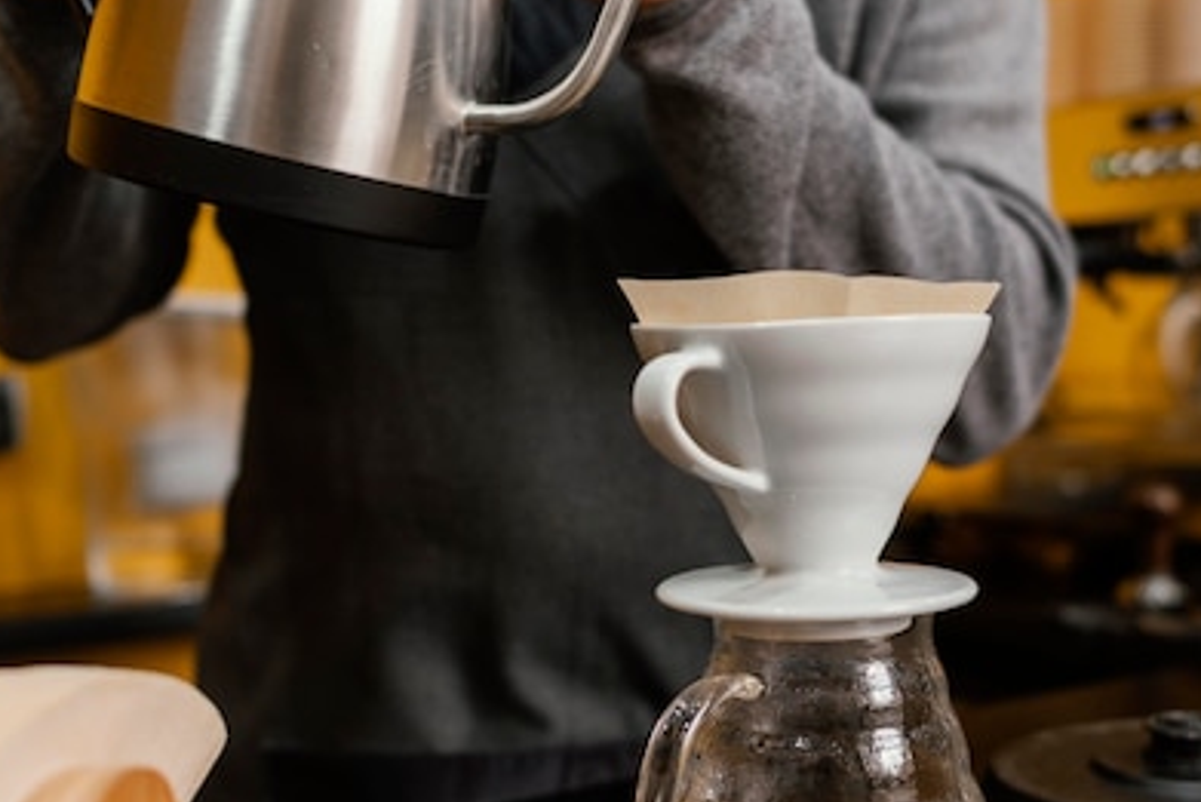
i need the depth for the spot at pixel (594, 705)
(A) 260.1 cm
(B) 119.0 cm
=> B
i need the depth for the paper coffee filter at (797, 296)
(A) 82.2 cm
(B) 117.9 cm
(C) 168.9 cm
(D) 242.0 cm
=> A
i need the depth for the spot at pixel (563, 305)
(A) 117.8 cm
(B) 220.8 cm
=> A
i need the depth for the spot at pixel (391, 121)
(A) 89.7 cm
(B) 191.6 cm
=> A
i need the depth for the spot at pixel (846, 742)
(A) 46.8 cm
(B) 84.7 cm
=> B
